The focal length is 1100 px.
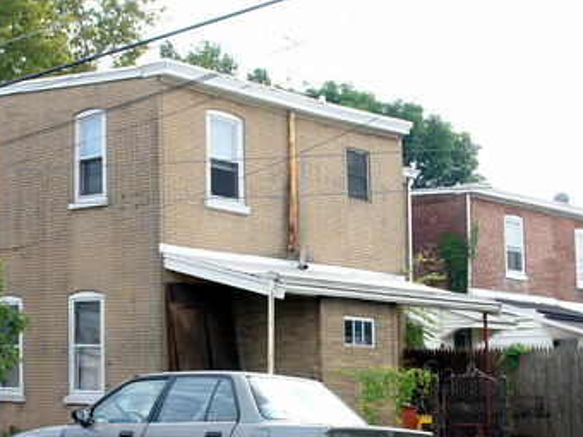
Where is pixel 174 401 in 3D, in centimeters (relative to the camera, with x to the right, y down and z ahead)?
(-120, 187, 1114)

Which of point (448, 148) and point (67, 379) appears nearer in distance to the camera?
point (67, 379)

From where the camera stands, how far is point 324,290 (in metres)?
18.3

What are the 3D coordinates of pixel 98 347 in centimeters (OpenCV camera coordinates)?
(-349, 233, 1977)

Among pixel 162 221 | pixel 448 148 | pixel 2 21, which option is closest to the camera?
pixel 162 221

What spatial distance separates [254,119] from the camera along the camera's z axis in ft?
70.4

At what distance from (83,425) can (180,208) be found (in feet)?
27.2

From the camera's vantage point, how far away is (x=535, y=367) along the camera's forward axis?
19.4 meters

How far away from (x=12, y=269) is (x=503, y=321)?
481 inches

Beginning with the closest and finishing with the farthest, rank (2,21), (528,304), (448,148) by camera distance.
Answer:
(528,304) < (2,21) < (448,148)

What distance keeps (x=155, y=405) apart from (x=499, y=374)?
10559 millimetres

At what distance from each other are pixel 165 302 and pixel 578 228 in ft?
64.2

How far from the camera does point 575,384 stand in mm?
18573

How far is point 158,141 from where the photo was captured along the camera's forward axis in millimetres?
19304

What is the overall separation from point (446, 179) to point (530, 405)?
110 feet

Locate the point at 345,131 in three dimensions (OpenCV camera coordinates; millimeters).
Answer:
(1146, -1861, 23665)

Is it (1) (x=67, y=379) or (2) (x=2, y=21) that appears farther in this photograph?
(2) (x=2, y=21)

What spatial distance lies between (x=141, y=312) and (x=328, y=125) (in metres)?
6.47

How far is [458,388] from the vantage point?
20.3 m

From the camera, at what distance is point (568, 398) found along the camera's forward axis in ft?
61.0

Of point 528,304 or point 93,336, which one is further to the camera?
point 528,304

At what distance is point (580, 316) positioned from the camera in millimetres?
30432

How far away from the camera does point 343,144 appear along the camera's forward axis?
23511 mm
